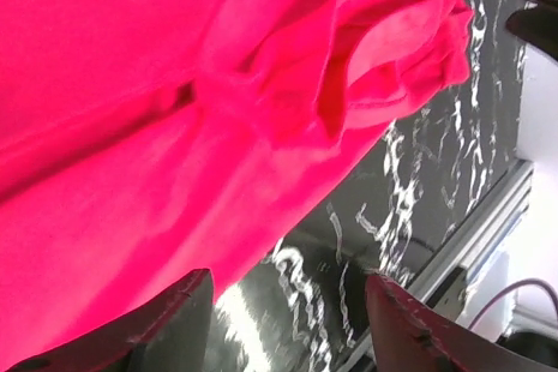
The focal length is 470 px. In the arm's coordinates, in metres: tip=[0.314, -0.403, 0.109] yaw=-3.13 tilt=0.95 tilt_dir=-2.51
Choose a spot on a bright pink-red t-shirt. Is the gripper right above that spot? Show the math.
Bright pink-red t-shirt: pixel (137, 103)
Going straight down, the gripper lands at: (137, 215)
Gap right in the picture ~ 0.005 m
Gap up in the picture ~ 0.047 m
Picture right, in the arm's axes = (cos(yaw), sin(yaw)) = (cos(-3.13), sin(-3.13)) = (-1.000, -0.012)
Picture up, in the arm's axes = (-sin(yaw), cos(yaw)) = (0.012, -1.000)
Move = gap right * picture right + gap up * picture up = 0.005 * (-1.000, -0.012) + 0.047 * (0.012, -1.000) = (-0.004, -0.047) m
Target = tip + move = (0.314, -0.403) + (-0.004, -0.047) = (0.310, -0.450) m
Length of the move = sqrt((-0.004)**2 + (-0.047)**2) = 0.047 m
Lined up (within 0.02 m)? 0.047 >= 0.02, so no
